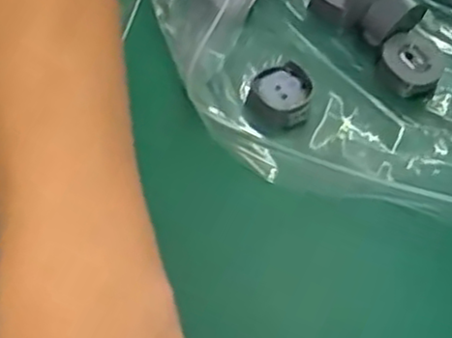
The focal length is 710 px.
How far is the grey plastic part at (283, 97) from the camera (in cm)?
31.1
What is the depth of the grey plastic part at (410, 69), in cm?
31.6
